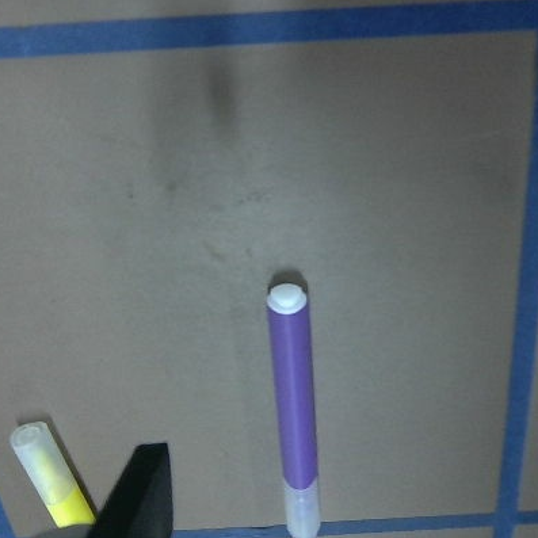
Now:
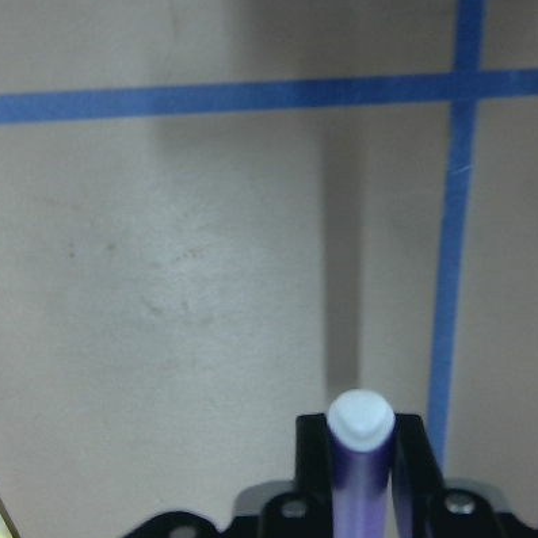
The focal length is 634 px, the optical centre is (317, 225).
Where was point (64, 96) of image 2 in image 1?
[119, 25]
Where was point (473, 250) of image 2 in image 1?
out of view
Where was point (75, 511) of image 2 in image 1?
hidden
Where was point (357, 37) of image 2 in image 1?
out of view
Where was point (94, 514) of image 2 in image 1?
hidden
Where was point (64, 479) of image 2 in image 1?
[125, 427]
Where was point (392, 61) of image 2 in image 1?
out of view
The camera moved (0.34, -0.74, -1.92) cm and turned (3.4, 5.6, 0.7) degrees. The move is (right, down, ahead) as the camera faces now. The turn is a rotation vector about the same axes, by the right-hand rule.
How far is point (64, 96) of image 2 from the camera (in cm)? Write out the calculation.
Match in image 1: (119, 25)
Lens distortion: small
Without the rotation = (119, 25) rotated by (-3.4, -5.6, -0.7) degrees = (50, 62)
Shift in y = 62 - 96 = -34 px
Pixels from centre = 62 - 225 = -163 px
Depth = (focal length × move down - pixels from centre × move ahead) / shift = (634 × (-0.74) - (-163) × (-1.92)) / (-34) = (-469.16 - 312.96) / (-34) = -782.12 / (-34) = 23.0 cm
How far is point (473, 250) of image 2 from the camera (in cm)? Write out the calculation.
Match in image 1: out of view, so can't triangulate
Depth by eye ≈ 26.7 cm
